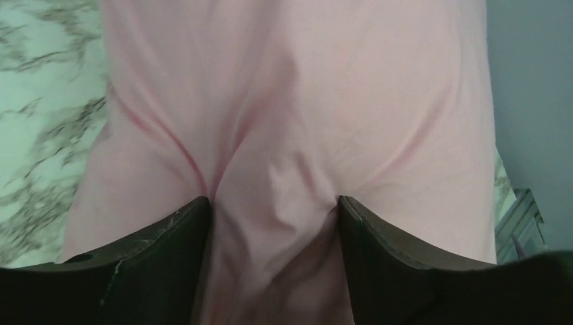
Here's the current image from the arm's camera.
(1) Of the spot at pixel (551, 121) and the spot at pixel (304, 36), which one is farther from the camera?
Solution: spot at pixel (551, 121)
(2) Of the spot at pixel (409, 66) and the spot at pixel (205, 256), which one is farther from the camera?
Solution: spot at pixel (409, 66)
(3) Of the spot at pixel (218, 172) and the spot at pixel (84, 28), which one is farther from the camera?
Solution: spot at pixel (84, 28)
